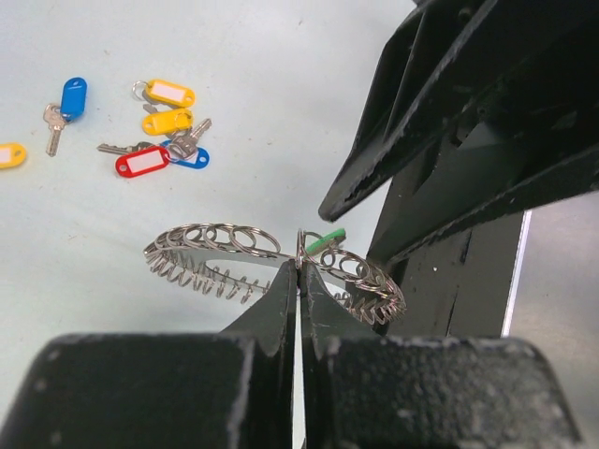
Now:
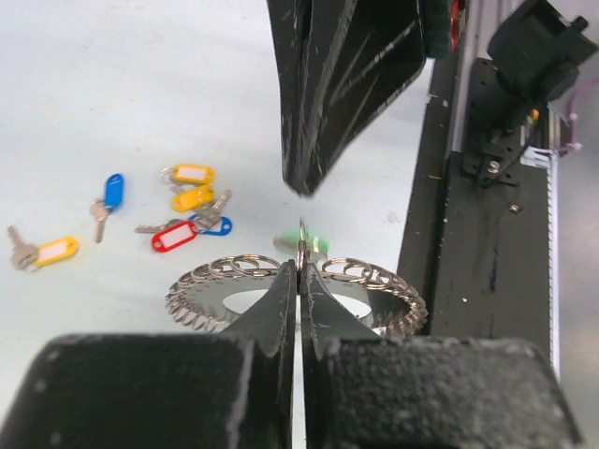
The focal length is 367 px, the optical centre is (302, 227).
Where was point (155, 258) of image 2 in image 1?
[119, 183]
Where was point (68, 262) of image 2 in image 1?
[13, 173]
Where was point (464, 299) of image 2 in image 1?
[435, 268]
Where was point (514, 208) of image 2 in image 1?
hidden
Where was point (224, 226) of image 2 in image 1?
[200, 159]
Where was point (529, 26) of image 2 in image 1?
moved
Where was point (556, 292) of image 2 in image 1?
[518, 271]
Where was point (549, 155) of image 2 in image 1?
hidden
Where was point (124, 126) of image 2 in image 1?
[91, 21]
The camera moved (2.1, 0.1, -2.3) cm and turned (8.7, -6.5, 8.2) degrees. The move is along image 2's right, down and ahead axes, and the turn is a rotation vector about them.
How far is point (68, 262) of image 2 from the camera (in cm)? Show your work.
Match in image 1: (13, 173)
Lens distortion: small
Without the rotation = (13, 173) rotated by (-8.7, 6.5, -8.2) degrees = (75, 266)
Disparity in x = 75 - 68 = 7 px, too small to triangulate
Depth ≈ 37.0 cm
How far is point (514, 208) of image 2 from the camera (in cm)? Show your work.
Match in image 1: hidden, so can't triangulate
Depth ≈ 42.2 cm
